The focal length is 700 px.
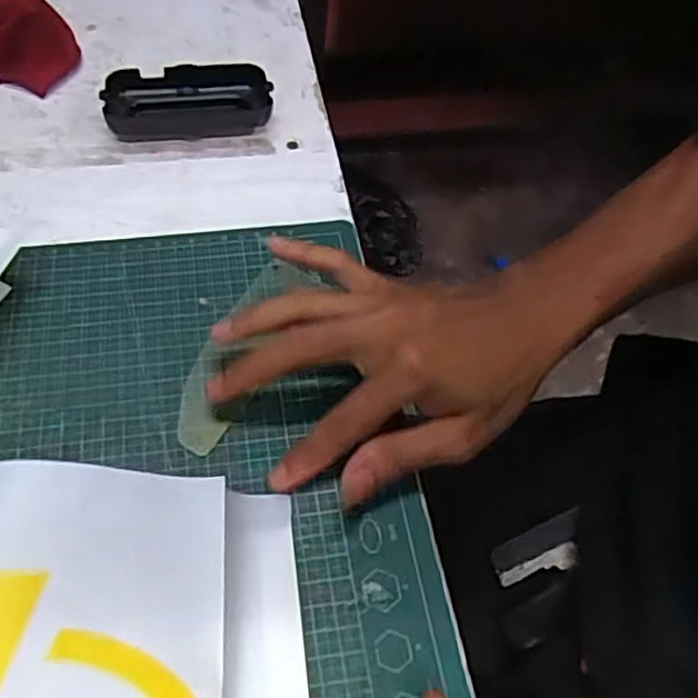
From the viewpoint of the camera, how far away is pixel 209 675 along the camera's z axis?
272 millimetres

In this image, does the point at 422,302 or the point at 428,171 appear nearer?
the point at 422,302

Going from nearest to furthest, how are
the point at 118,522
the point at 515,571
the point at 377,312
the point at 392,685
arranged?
the point at 118,522
the point at 392,685
the point at 377,312
the point at 515,571

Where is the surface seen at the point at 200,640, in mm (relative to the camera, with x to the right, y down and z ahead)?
(-56, 109, 275)

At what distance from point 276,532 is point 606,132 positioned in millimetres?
1496

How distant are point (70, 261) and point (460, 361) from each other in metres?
0.238

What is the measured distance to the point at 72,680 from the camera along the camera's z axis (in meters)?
0.247

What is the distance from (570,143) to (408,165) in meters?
0.372

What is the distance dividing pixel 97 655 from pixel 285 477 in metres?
0.117

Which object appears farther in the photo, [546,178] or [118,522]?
[546,178]

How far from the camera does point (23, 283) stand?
1.296 feet

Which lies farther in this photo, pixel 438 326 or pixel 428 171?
pixel 428 171

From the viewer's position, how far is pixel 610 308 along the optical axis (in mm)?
361

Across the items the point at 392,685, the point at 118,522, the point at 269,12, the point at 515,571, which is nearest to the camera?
the point at 118,522

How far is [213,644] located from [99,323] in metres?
0.188

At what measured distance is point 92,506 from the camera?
0.889 ft

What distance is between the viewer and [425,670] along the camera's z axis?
1.030ft

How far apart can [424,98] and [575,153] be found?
0.558m

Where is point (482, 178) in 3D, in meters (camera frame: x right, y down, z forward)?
(0.297, -0.381, 1.556)

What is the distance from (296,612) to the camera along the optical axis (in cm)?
32.0

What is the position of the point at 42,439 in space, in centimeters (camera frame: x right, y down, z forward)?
(-15.2, 4.4, 34.6)

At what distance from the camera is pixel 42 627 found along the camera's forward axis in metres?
0.249

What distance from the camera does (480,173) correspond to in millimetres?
1557
